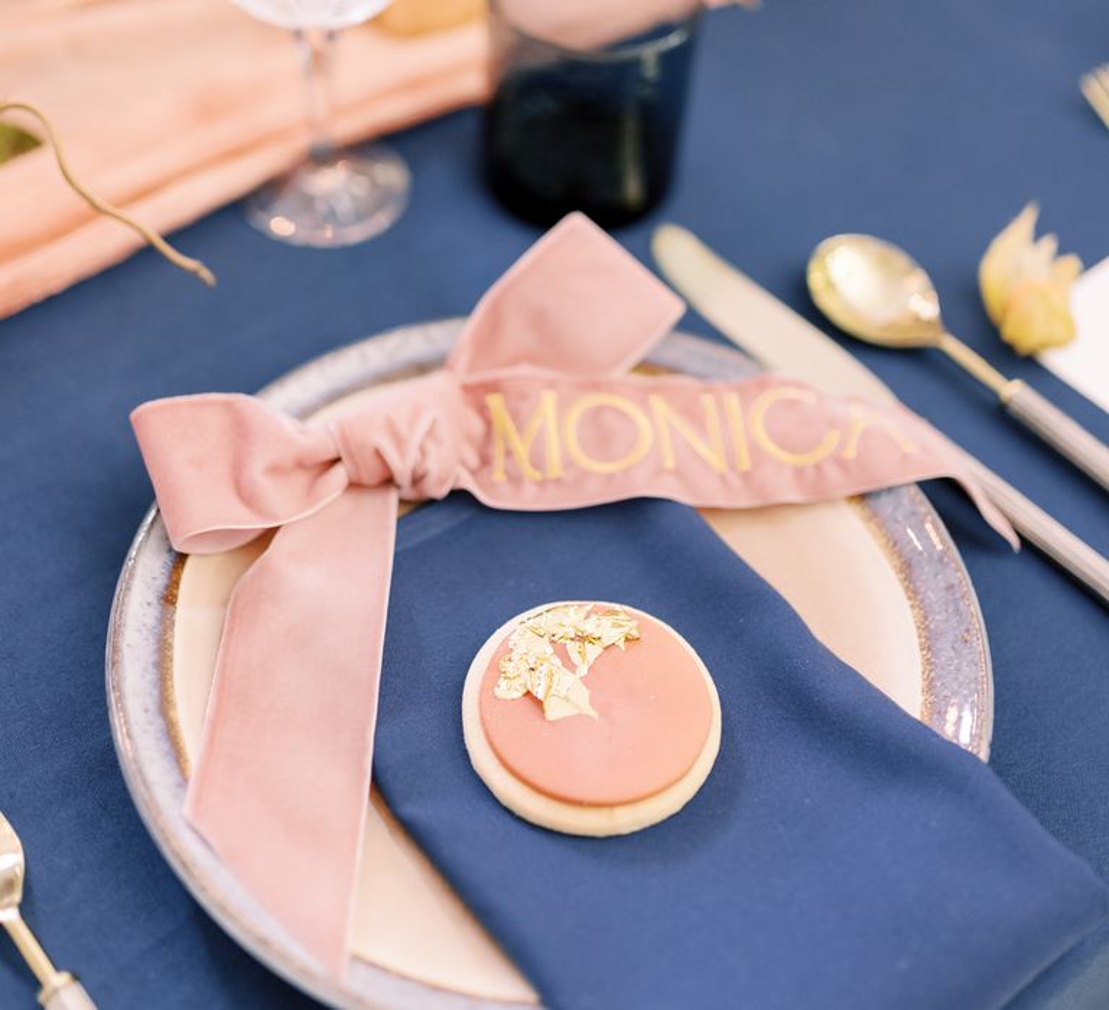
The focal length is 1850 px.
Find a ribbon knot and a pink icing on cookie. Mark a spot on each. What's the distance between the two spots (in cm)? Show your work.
Ribbon knot: pixel (407, 437), depth: about 56.8 cm
Pink icing on cookie: pixel (624, 726), depth: about 50.8 cm
Difference in the image plane: about 10.4 cm
Depth difference = 56.8 - 50.8 = 6.0 cm
Distance = sqrt(difference in the image plane^2 + depth difference^2) = sqrt(10.4^2 + 6.0^2) = 12.0 cm
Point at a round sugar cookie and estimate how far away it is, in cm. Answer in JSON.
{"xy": [589, 719], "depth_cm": 50.9}
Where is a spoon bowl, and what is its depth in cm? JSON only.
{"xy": [875, 292], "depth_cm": 68.4}
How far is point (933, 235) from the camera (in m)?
0.73
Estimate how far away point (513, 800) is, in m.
0.50
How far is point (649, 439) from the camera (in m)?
0.59
